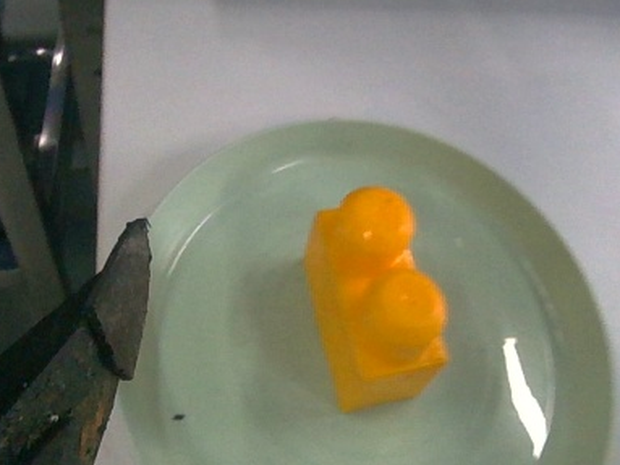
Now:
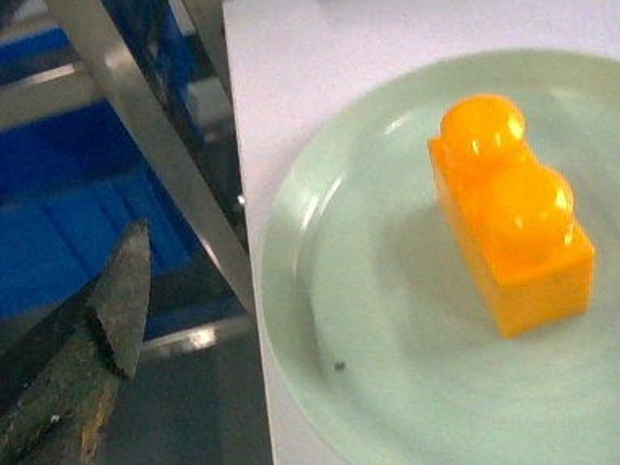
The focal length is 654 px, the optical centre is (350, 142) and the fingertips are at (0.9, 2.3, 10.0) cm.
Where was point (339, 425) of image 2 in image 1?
out of view
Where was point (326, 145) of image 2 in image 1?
[206, 177]
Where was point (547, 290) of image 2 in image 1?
[396, 383]
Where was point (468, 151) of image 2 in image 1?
[358, 238]
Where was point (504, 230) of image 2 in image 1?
[378, 328]
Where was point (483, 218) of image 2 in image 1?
[359, 308]
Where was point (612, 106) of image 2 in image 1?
[473, 204]
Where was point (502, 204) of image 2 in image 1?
[383, 304]
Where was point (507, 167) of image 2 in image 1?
[391, 265]
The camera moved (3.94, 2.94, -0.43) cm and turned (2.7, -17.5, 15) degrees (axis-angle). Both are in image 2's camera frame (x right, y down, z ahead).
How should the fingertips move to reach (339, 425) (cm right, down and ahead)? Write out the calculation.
Match in image 1: out of view, so can't triangulate
Depth by eye ≈ 20.2 cm
Right of the camera = (x - centre x) · depth / focal length = (339 - 350) · 20.2 / 654 = -0.3 cm
Down from the camera = (y - centre y) · depth / focal length = (425 - 142) · 20.2 / 654 = 8.7 cm
From the fingertips = (right, down, depth) - fingertips = (-0.3, 8.7, 20.2) - (0.9, 2.3, 10.0) = (-1.2, 6.4, 10.2) cm
Would closing now pinch that exact spot? no
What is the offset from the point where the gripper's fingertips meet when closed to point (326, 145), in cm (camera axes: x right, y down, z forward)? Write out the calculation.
Match in image 1: (206, 177)
Lens distortion: small
With the camera's turn undone = (206, 177) rotated by (-2.7, 17.5, -15) degrees = (424, 217)
Parallax in x = 424 - 326 = 98 px
Pixels from centre = 424 - 350 = 74 px
Depth = (focal length · move right - pixels from centre · move ahead) / parallax = (654 · 3.94 - 74 · (-0.43)) / 98 = (2576.76 - (-31.82)) / 98 = 2608.58 / 98 = 26.6 cm
Right of the camera = (x - centre x) · depth / focal length = (326 - 350) · 26.6 / 654 = -1.0 cm
Down from the camera = (y - centre y) · depth / focal length = (145 - 142) · 26.6 / 654 = 0.1 cm
From the fingertips = (right, down, depth) - fingertips = (-1.0, 0.1, 26.6) - (0.9, 2.3, 10.0) = (-1.9, -2.2, 16.6) cm
Would closing now pinch that exact spot? no
